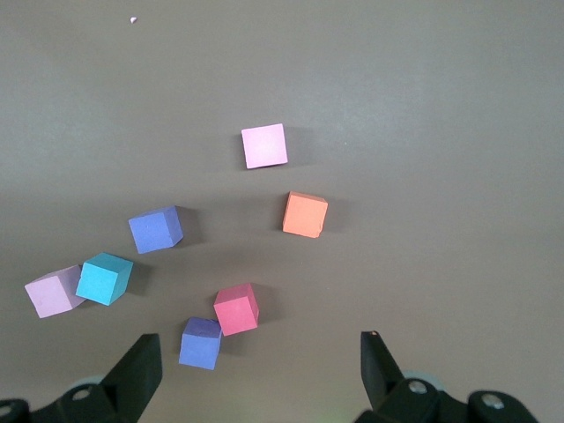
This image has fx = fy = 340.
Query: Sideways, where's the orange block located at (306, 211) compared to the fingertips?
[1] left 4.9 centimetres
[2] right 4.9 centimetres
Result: [2] right 4.9 centimetres
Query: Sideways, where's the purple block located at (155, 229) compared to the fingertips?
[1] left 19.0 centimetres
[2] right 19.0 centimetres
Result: [1] left 19.0 centimetres
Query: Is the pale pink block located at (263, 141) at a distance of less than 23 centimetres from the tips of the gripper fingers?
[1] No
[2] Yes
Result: [1] No
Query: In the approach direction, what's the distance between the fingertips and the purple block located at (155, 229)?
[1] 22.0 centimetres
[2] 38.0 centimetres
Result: [2] 38.0 centimetres
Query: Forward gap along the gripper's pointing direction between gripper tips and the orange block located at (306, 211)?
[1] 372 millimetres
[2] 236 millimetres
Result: [1] 372 millimetres
